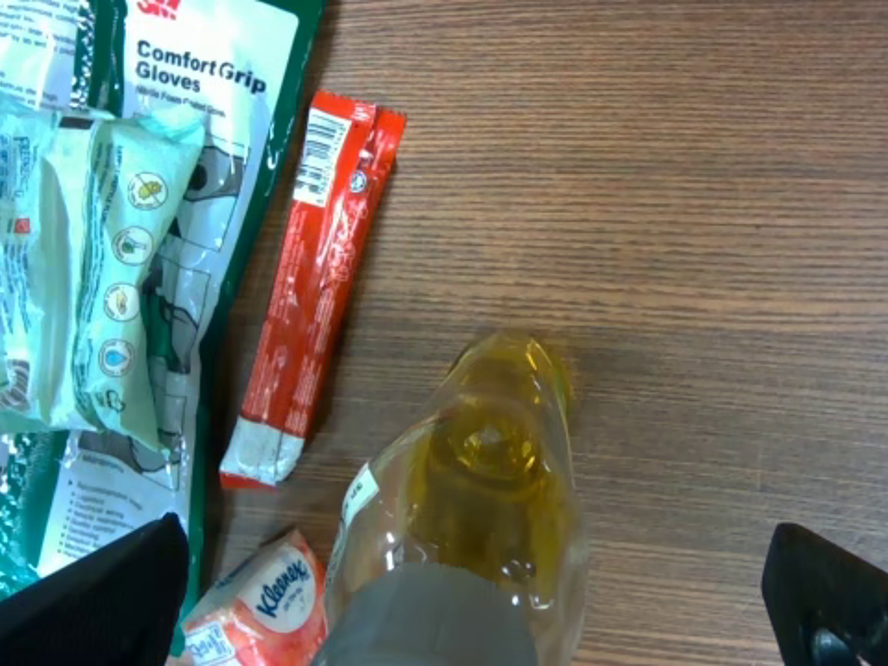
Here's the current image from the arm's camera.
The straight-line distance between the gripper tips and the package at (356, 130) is 16.1 centimeters.
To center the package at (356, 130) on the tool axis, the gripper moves 4.3 centimeters left and 4.8 centimeters up.
